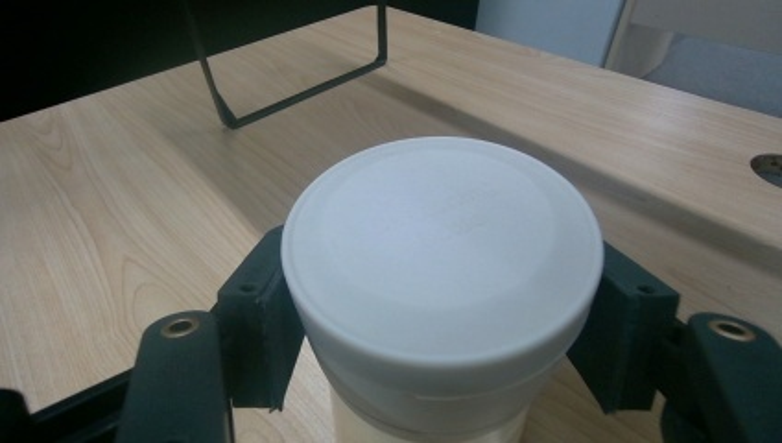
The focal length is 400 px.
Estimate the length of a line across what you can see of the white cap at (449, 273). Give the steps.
Physical size ≈ 7.7 cm
Edge pixels: (397, 142), (507, 416)
Apparent size = √((507 − 397)² + (416 − 142)²) = 295 px
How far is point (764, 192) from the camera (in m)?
0.395
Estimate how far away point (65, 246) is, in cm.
36.5
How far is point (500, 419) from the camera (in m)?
0.081
